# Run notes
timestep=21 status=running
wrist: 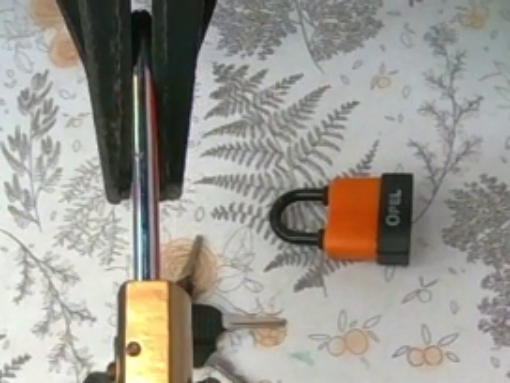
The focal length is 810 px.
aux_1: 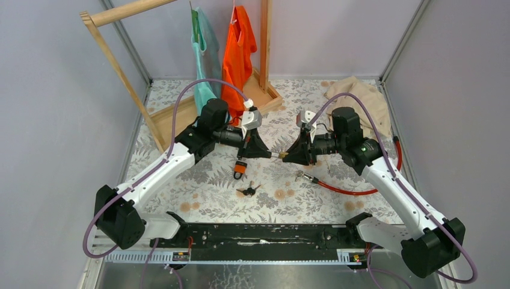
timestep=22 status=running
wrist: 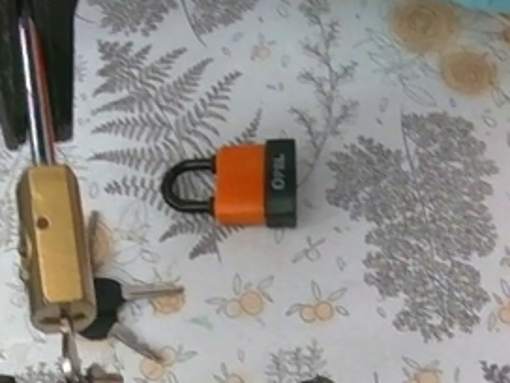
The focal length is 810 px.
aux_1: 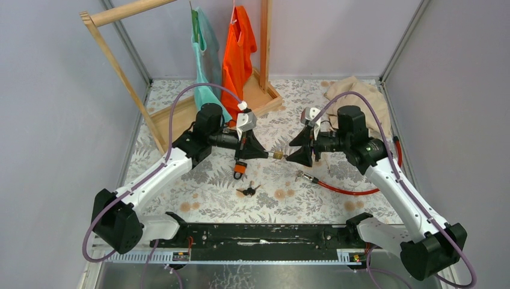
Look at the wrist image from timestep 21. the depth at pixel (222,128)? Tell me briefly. Somewhere near 47.5 cm.
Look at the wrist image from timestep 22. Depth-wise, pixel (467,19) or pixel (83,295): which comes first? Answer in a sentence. That's pixel (83,295).
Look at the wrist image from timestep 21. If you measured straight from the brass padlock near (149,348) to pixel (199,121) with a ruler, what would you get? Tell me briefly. ~36.2 cm
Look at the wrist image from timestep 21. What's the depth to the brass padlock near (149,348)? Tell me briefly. Approximately 12.3 cm.
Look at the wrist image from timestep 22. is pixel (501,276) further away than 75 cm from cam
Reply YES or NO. NO
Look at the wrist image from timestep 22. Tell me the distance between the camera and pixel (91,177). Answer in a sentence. I'd estimate 45.5 cm.
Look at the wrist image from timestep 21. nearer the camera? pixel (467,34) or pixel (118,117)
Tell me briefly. Pixel (118,117), I think.
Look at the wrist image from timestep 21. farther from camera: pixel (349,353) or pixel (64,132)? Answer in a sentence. I'd go with pixel (64,132).
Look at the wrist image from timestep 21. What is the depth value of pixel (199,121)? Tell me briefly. Depth: 47.9 cm.
